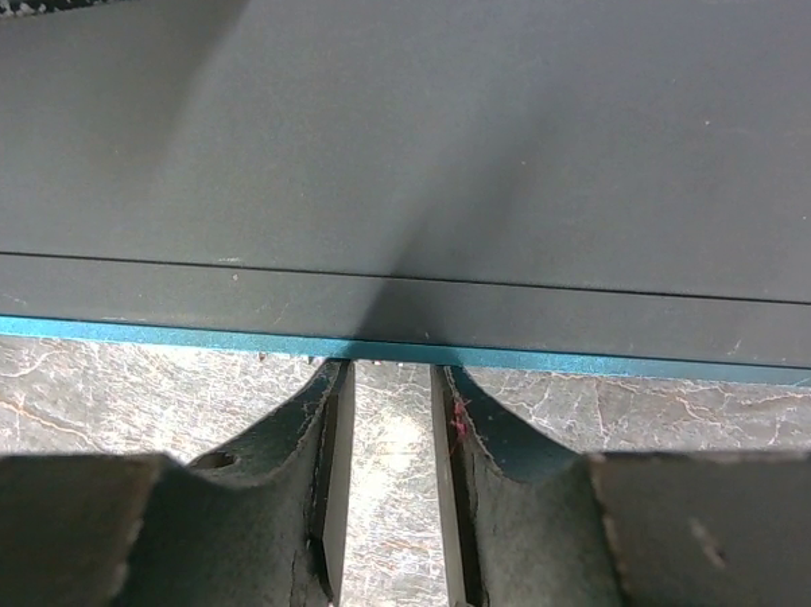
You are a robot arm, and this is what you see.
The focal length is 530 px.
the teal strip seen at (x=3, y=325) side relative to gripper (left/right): left
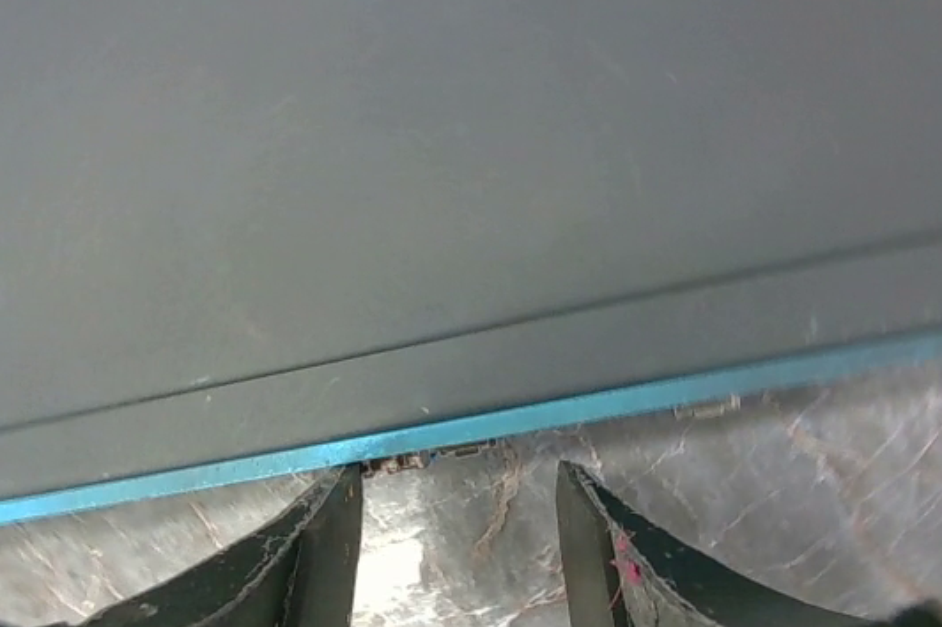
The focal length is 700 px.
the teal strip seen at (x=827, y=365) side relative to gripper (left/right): right
